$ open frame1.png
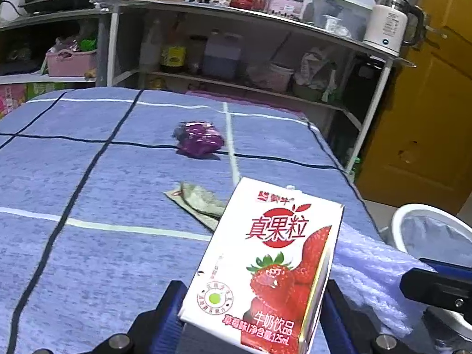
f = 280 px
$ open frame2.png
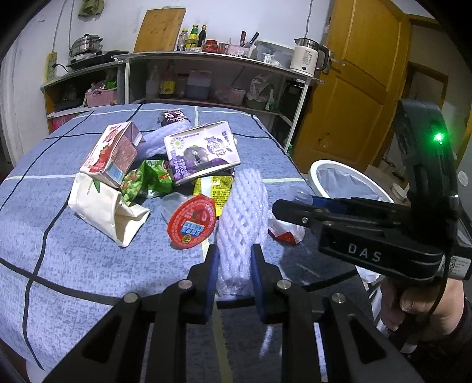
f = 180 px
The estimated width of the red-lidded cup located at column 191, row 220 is 4.5 centimeters.
